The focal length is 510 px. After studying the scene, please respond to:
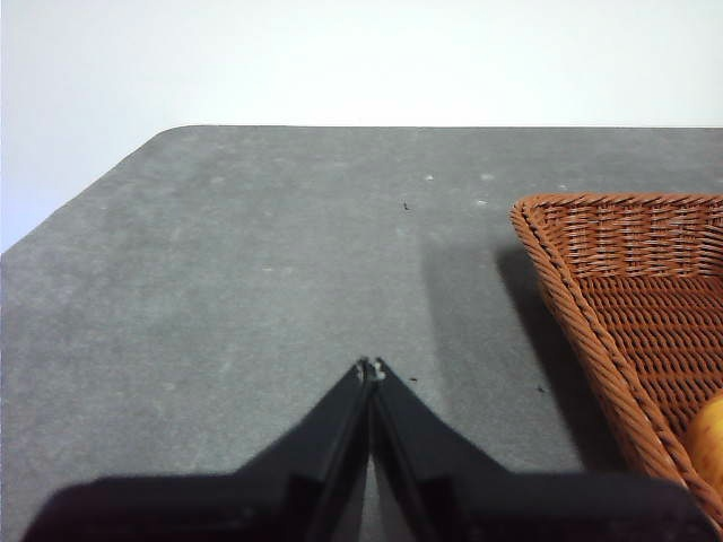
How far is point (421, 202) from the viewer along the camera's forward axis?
505 mm

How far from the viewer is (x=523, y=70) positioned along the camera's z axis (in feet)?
2.245

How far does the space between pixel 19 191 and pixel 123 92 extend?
234 millimetres

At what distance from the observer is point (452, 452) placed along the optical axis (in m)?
0.084

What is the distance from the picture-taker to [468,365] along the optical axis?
309mm

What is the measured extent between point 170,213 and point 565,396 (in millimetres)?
372

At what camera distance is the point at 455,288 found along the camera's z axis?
1.241 feet

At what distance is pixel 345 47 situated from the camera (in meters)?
0.669

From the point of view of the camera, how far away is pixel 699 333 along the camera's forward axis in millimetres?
324

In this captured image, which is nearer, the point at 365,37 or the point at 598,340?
the point at 598,340

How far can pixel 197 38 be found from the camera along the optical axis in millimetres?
663

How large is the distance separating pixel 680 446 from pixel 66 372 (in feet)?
1.019

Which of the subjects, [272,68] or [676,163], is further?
[272,68]

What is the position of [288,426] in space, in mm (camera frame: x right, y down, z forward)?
(-42, 81, 268)

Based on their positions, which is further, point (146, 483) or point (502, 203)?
point (502, 203)

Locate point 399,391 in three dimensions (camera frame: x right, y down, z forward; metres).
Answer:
(0.006, 0.026, 0.110)

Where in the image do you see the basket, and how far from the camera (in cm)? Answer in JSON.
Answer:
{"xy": [633, 294], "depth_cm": 36.5}

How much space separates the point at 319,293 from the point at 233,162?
0.304 meters
